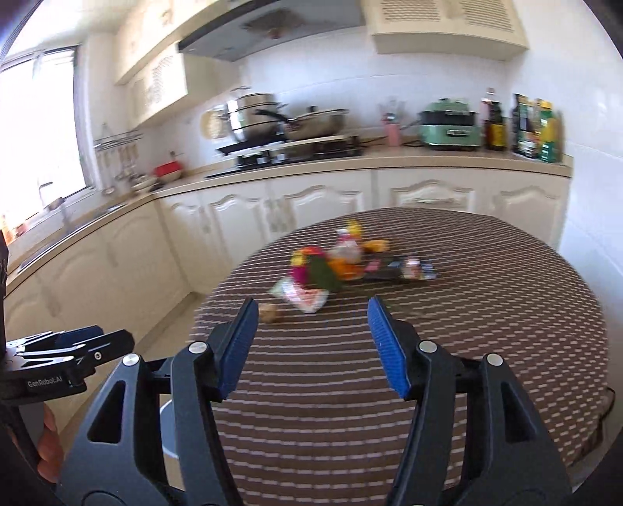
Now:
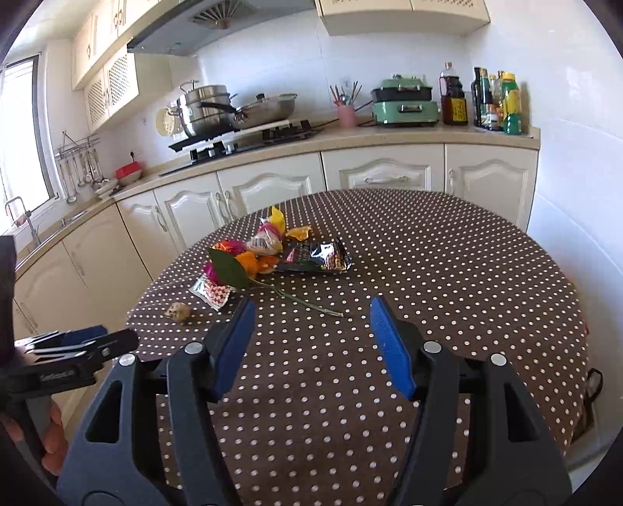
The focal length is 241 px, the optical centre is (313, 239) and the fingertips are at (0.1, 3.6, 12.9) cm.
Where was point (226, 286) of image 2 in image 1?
[319, 290]
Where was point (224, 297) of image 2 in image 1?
[318, 300]
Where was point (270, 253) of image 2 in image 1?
[354, 262]
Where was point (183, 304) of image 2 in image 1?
[271, 305]
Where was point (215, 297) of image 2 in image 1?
[307, 299]
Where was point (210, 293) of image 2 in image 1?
[301, 296]
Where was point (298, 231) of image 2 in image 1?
[371, 243]
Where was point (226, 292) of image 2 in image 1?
[319, 295]
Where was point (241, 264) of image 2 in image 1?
[333, 269]
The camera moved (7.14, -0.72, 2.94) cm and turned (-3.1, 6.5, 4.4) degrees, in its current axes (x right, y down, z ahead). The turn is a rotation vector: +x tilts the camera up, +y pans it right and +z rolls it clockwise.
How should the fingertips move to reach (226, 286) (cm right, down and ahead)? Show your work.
Match in image 1: (319, 290)
Lens distortion: too large to triangulate
Estimated depth ~ 25.3 cm
Right of the camera ~ -9.7 cm
Down from the camera ~ 5.2 cm
From the fingertips = (right, down, depth) - fingertips = (-9.7, 5.2, 25.3) - (0.1, 3.6, 12.9) = (-9.8, 1.6, 12.4) cm
Between the fingers? no
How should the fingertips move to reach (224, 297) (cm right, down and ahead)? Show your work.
Match in image 1: (318, 300)
Lens distortion: too large to triangulate
Estimated depth ~ 24.2 cm
Right of the camera ~ -9.7 cm
Down from the camera ~ 6.3 cm
From the fingertips = (right, down, depth) - fingertips = (-9.7, 6.3, 24.2) - (0.1, 3.6, 12.9) = (-9.8, 2.7, 11.3) cm
Between the fingers? no
